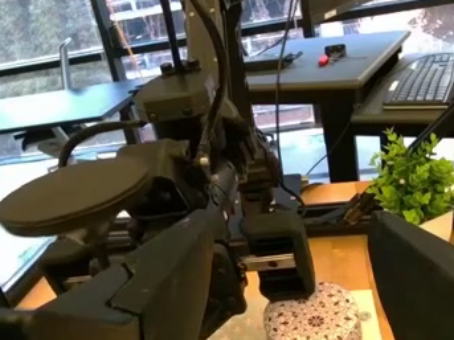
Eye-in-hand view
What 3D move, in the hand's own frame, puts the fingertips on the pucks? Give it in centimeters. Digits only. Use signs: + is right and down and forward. +3.1, +14.1, +13.0
